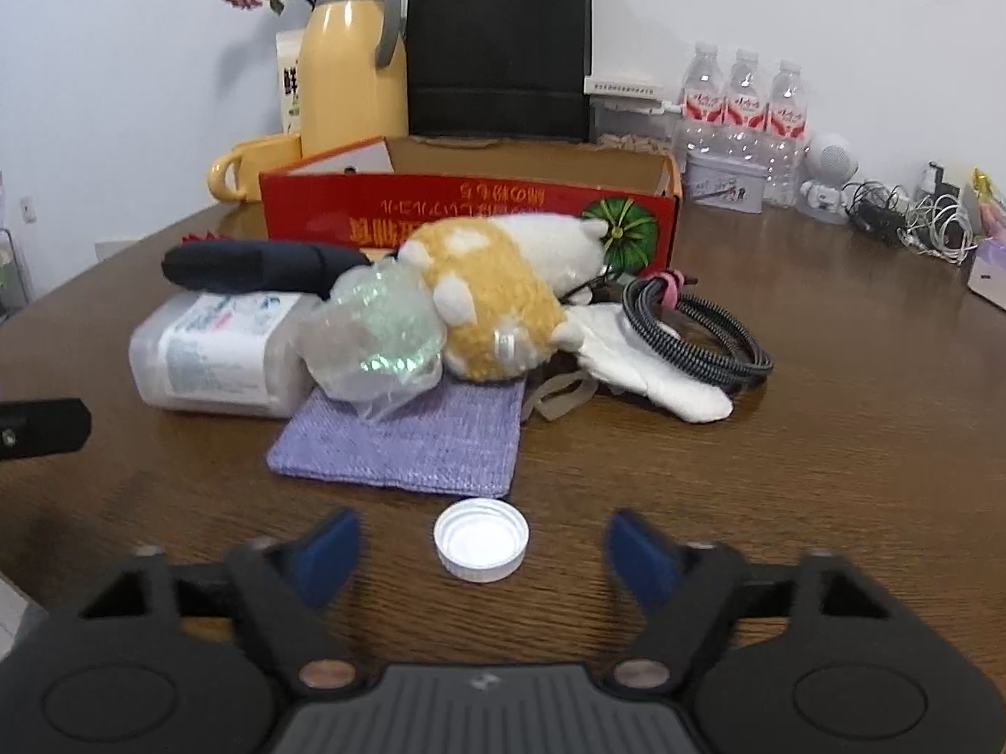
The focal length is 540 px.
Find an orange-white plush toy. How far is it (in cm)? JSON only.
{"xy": [486, 297], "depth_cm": 21.9}
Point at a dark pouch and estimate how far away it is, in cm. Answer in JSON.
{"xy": [256, 264], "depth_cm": 23.9}
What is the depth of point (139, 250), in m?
0.478
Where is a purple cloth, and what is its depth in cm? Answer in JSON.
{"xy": [408, 439], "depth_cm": 21.3}
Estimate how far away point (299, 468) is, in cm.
19.7
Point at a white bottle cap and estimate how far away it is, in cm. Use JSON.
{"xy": [482, 538], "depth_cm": 16.7}
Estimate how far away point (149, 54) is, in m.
0.804
